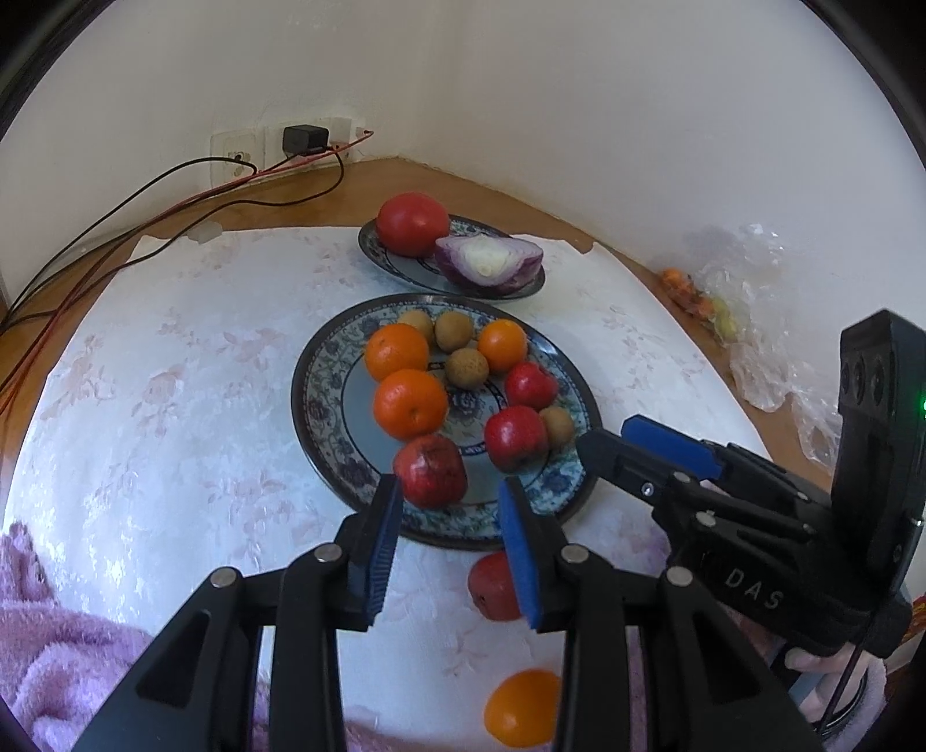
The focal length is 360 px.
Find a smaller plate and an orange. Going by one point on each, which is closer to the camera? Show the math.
Smaller plate: pixel (464, 228), depth ≈ 36.6 cm
Orange: pixel (410, 400), depth ≈ 15.9 cm
Compare the depths: 15.9 < 36.6
Closer: orange
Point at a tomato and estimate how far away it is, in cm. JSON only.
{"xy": [410, 220], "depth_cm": 27.4}
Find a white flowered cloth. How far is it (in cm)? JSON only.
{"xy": [162, 465], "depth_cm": 13.5}
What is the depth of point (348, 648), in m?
0.111
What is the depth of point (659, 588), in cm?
6.4
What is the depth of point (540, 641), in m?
0.127
